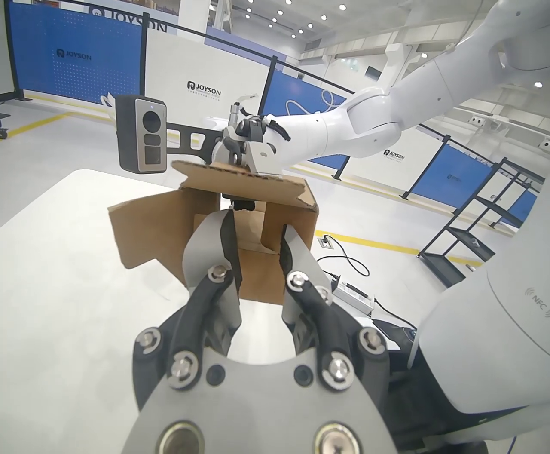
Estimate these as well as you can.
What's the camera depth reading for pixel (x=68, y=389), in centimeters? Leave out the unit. 20
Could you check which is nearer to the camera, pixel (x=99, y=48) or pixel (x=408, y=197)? pixel (x=99, y=48)
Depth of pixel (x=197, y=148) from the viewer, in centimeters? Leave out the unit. 26
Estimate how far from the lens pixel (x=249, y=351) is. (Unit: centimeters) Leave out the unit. 30
